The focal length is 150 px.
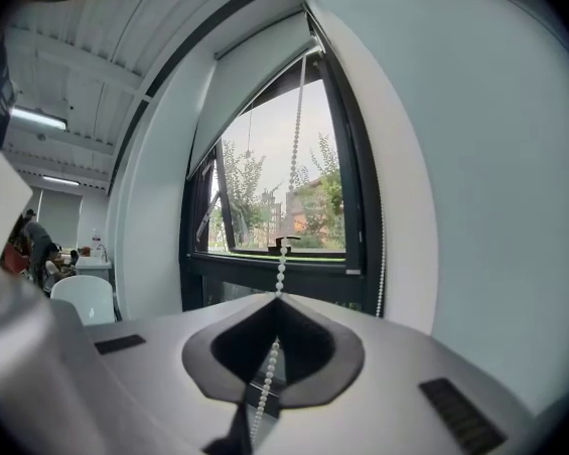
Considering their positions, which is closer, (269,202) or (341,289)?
(341,289)

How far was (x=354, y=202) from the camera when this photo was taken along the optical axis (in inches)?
13.13

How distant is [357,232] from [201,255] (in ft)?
1.937

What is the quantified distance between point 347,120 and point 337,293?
44.7cm

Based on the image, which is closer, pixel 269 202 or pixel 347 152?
pixel 347 152

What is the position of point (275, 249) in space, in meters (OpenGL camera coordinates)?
(-0.041, -0.100, -0.696)

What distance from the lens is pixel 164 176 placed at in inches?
22.15

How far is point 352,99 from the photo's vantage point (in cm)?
31.0

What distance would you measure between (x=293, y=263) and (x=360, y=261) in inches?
6.69

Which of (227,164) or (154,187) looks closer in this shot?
(154,187)

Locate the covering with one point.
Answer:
(259, 87)

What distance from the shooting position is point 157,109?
1.580 feet

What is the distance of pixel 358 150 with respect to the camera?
11.98 inches

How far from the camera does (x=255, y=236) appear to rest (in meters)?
0.756

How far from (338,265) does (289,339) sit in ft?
0.957

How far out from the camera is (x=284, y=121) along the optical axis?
0.588 metres

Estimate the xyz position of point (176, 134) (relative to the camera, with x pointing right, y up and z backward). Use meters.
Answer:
(-0.545, 0.466, -0.591)

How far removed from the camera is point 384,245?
0.866ft
